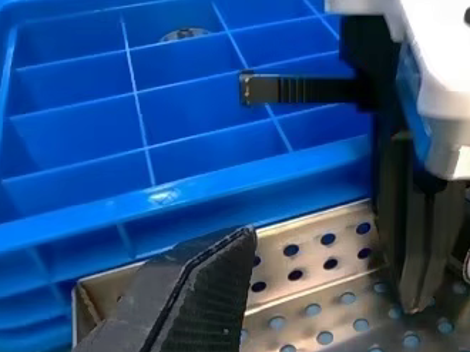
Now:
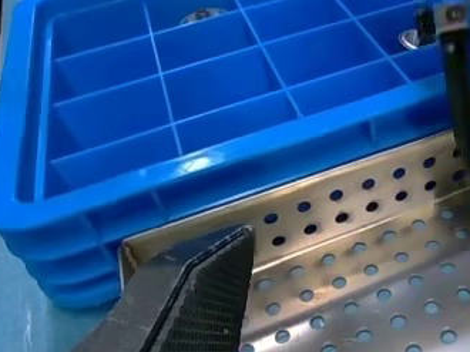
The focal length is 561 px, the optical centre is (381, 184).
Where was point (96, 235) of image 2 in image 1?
[46, 273]
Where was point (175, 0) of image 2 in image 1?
[155, 16]
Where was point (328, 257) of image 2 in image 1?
[313, 307]
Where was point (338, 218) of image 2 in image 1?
[326, 264]
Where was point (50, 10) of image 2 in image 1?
[16, 16]
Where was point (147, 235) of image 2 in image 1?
[108, 275]
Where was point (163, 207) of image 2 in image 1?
[129, 243]
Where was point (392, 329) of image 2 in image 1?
out of view
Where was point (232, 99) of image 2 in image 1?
[212, 125]
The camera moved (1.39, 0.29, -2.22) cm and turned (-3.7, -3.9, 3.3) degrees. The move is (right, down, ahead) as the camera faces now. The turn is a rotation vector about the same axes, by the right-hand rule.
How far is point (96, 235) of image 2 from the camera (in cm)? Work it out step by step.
Match in image 1: (46, 273)
Lens distortion: small
With the camera's turn undone = (46, 273) rotated by (3.7, 3.9, -3.3) degrees = (103, 251)
Shift in y = 251 − 235 = 16 px
Pixels from centre = 251 − 184 = 67 px
Depth = (focal length × move down − pixels from centre × move ahead) / shift = (561 × 0.29 − 67 × (-2.22)) / 16 = (162.69 − (-148.74)) / 16 = 311.43 / 16 = 19.5 cm
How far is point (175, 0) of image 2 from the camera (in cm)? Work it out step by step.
Match in image 1: (155, 16)
Lens distortion: small
With the camera's turn undone = (155, 16) rotated by (3.7, 3.9, -3.3) degrees = (184, -7)
Shift in x = 184 − 175 = 9 px, too small to triangulate
Depth ≈ 37.2 cm
